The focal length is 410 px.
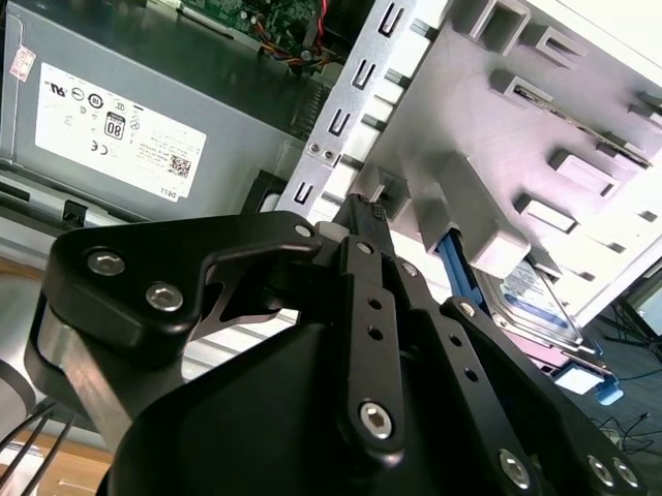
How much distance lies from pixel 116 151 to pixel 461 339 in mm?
186

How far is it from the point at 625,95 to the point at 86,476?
1.127 meters

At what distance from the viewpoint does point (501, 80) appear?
31.4 cm

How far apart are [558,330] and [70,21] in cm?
33.7

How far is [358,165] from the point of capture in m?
0.368

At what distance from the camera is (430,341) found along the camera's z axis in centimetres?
9.4

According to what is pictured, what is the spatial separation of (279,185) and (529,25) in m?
0.234

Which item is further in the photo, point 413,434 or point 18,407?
point 18,407

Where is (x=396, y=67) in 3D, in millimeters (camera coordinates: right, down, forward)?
(53, -141, 323)

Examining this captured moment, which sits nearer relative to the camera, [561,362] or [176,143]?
[176,143]

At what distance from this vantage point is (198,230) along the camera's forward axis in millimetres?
97

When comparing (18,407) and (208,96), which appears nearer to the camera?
(208,96)

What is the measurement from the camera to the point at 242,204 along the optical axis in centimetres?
21.5

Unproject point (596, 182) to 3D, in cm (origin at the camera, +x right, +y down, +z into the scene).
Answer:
(23.0, -5.5, 35.0)

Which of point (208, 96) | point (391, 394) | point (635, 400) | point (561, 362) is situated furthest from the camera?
point (635, 400)

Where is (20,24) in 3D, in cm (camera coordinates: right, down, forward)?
(-13.2, -9.5, 17.3)

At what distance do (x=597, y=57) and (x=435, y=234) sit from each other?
180 mm

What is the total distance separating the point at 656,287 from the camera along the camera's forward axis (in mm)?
1258

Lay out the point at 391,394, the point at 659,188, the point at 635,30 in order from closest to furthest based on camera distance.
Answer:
the point at 391,394, the point at 635,30, the point at 659,188

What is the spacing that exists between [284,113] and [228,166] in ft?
0.143

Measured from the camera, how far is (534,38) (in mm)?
288

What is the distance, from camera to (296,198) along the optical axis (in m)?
0.197

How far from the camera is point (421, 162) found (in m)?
0.358
